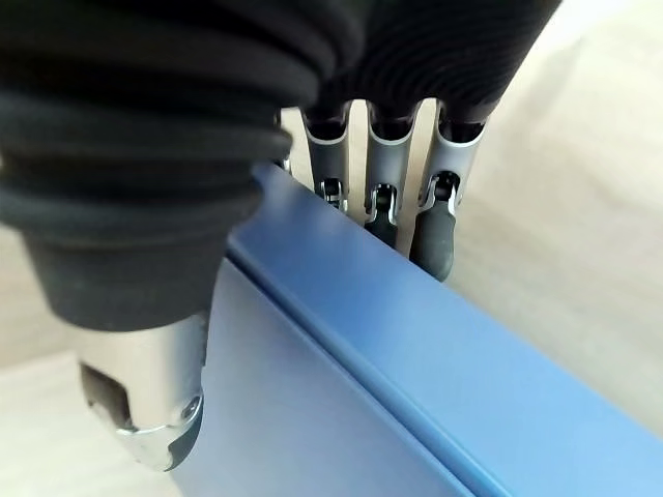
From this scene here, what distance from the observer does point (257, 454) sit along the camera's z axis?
0.457 feet

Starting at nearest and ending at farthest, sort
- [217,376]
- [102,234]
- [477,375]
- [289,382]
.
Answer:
1. [102,234]
2. [477,375]
3. [289,382]
4. [217,376]

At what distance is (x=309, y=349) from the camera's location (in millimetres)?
88

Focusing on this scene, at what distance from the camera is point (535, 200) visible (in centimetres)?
15.0

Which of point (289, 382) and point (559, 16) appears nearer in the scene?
point (289, 382)

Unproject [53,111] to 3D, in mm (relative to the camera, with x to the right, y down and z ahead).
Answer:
(-31, -18, 39)

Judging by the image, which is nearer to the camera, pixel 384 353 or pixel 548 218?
pixel 384 353

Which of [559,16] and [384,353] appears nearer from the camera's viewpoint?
[384,353]

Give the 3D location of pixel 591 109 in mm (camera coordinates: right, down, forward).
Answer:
(113, -65, 133)

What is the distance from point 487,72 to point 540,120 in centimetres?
9.2

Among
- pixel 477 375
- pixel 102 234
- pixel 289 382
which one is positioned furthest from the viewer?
pixel 289 382

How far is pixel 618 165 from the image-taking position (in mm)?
132

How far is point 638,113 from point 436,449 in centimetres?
15.2

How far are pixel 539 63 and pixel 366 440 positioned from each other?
0.545 ft

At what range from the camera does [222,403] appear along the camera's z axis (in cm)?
13.8

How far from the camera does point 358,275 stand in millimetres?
94

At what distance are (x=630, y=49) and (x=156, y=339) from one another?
0.19 m

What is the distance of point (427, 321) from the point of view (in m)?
0.09

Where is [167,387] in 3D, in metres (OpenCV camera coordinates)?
(-0.034, 0.028, 0.075)

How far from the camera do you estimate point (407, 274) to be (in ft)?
0.31

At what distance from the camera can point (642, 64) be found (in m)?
0.12

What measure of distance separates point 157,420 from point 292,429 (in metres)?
0.05
